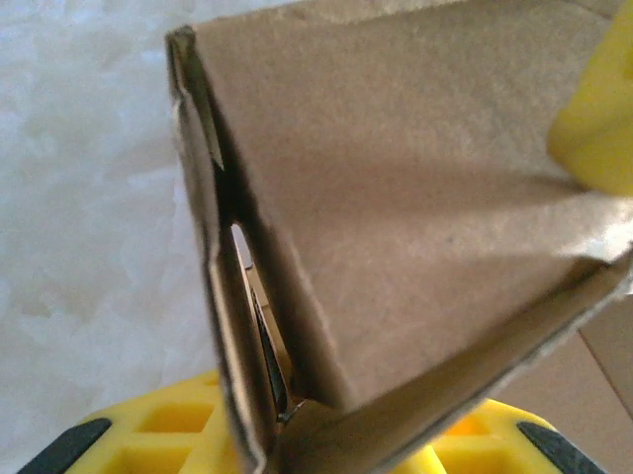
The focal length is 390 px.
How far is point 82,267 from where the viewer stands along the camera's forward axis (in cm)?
18.7

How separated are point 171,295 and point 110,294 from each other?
29 millimetres

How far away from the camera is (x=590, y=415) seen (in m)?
0.18

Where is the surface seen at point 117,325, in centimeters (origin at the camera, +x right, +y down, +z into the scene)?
(-8.9, 3.9, 17.9)

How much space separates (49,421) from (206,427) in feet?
0.47

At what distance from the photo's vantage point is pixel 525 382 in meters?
0.18

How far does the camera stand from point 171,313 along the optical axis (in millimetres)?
182

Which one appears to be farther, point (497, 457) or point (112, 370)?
point (112, 370)

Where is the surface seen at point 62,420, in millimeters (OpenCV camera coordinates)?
(-105, 76, 163)

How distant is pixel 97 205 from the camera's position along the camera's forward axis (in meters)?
0.20

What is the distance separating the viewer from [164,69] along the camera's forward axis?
23.3cm

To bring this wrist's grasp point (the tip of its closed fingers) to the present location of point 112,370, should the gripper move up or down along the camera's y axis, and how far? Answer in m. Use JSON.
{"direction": "down", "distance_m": 0.024}

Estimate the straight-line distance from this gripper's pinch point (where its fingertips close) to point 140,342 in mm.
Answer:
115

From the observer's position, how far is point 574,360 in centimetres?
18.6

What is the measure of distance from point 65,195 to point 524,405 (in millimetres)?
247

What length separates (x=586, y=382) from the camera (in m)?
0.18

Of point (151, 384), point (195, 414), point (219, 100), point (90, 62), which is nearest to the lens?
point (219, 100)

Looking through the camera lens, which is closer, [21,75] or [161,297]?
[161,297]

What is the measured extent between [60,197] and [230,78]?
195mm

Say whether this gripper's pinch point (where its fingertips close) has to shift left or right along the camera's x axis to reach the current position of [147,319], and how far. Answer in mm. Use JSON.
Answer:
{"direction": "left", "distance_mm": 76}

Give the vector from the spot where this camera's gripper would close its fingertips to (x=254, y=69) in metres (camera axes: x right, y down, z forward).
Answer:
(-0.007, -0.054, -0.048)

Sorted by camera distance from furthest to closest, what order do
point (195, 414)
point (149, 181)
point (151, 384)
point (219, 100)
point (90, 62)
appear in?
point (90, 62), point (149, 181), point (151, 384), point (195, 414), point (219, 100)

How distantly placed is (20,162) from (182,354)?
0.449 feet

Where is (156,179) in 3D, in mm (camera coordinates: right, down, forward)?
(-82, -33, 207)

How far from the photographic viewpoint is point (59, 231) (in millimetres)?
193

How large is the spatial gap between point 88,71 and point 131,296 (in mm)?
143

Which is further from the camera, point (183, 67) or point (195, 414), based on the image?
point (195, 414)
